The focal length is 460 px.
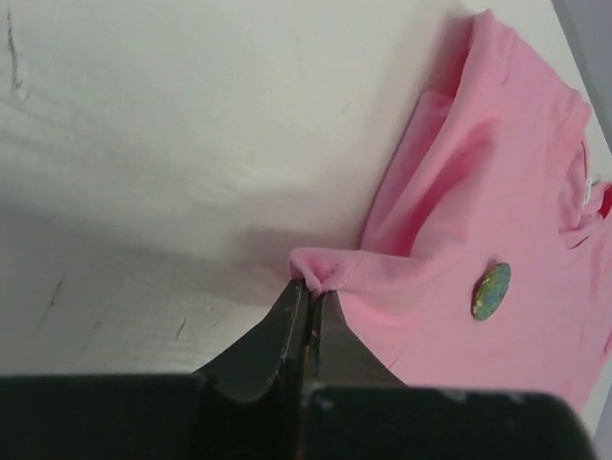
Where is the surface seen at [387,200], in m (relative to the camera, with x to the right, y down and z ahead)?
(0.037, -0.014, 0.210)

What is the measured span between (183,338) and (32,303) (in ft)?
0.159

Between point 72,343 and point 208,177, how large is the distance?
0.206 feet

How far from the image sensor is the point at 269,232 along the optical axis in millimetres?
172

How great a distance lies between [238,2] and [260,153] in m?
0.047

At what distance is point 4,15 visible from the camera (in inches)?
4.27

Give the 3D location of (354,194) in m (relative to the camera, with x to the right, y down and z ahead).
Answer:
(0.021, -0.015, 0.200)

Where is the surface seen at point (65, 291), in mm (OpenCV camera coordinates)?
(-66, 17, 129)

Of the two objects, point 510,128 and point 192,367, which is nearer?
point 192,367

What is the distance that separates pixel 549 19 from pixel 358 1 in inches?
7.29

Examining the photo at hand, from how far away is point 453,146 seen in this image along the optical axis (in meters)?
0.219

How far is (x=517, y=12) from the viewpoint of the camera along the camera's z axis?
10.40 inches

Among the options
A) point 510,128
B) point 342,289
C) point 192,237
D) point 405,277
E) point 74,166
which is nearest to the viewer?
point 74,166

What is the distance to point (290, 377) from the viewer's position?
0.253 feet

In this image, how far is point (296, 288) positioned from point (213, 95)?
6.5 cm

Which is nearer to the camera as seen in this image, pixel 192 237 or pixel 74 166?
pixel 74 166

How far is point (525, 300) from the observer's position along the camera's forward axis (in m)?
0.357

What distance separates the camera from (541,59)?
272mm

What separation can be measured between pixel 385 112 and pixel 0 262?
15.2 cm

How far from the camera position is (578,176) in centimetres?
35.1

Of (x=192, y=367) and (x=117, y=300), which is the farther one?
(x=192, y=367)

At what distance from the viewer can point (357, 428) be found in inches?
1.23

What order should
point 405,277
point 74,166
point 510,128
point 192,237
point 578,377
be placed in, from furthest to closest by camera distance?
point 578,377 > point 510,128 > point 405,277 > point 192,237 > point 74,166
